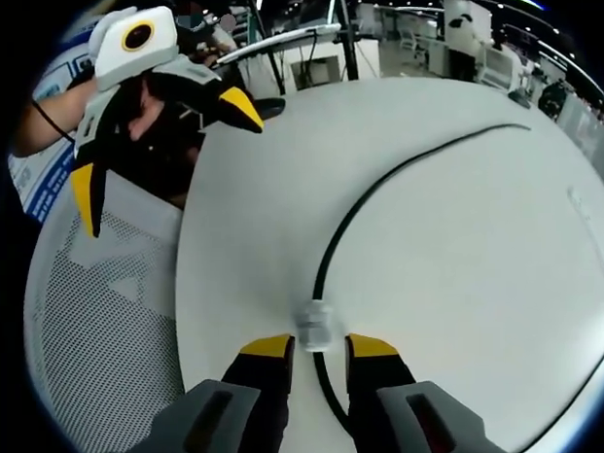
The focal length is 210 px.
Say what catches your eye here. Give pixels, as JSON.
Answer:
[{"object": "cable gland", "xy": [316, 326]}]

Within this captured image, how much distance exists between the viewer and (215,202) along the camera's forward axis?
8.90 inches

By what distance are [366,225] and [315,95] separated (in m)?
0.327

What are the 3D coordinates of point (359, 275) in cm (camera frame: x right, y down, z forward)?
(4.1, 3.5, 14.1)

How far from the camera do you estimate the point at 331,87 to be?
1.225 feet

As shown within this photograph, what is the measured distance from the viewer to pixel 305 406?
3.76 inches

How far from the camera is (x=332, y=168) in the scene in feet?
0.694

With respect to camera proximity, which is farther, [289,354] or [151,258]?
[151,258]

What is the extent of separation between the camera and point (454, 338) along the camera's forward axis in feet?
0.313

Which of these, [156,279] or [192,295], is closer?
[192,295]

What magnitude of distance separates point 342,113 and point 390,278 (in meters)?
0.264

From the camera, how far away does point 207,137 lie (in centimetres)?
35.6

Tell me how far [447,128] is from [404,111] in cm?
7.7

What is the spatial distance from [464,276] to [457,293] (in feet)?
0.051

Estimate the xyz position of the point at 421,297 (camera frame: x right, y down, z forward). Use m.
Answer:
(0.083, 0.049, 0.119)

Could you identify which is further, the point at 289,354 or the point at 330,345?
the point at 330,345

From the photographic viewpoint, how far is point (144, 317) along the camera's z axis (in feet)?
0.510

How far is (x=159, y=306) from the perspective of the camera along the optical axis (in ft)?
0.570
